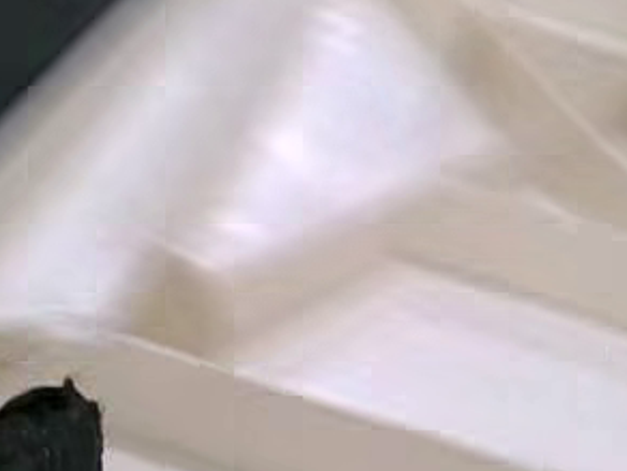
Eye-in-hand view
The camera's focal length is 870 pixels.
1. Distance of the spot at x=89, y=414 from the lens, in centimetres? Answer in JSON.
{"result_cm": 9}
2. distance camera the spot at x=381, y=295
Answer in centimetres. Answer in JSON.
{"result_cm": 25}
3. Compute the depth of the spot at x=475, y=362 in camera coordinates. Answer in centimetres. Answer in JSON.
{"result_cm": 24}
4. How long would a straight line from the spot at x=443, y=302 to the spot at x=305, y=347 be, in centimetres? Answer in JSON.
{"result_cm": 5}
